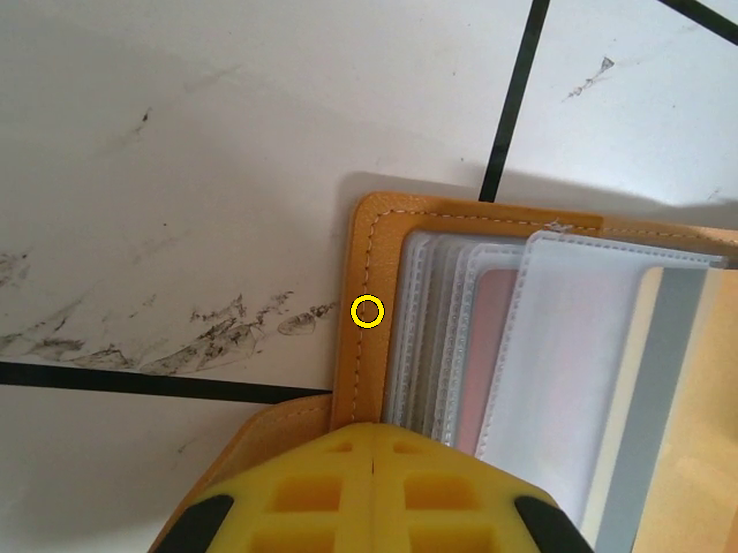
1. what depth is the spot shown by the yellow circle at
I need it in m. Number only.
0.088
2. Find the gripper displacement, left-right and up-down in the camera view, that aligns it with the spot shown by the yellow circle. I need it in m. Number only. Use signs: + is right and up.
[-0.001, +0.028]
